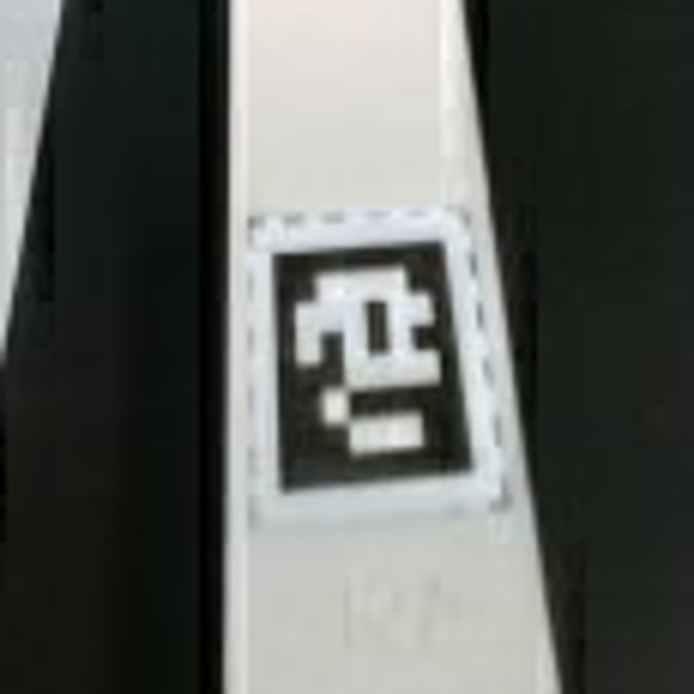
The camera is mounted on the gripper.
(1) What is the direct line distance between the surface at (552, 280) and the surface at (171, 395)? (Unit: cm) Answer in a sentence.
Solution: The segment joining the surface at (552, 280) and the surface at (171, 395) has a length of 5.9 centimetres.
(2) What distance separates the surface at (45, 672) from the surface at (39, 570)? (Unit: cm) Answer in a sentence.
Solution: In the real scene, the surface at (45, 672) and the surface at (39, 570) are separated by 0.9 centimetres, point to point.
(3) What is the depth value of the surface at (552, 280)? (Unit: cm) Answer in a sentence.
Solution: Along the camera's viewing axis, the surface at (552, 280) is 15.0 centimetres out.
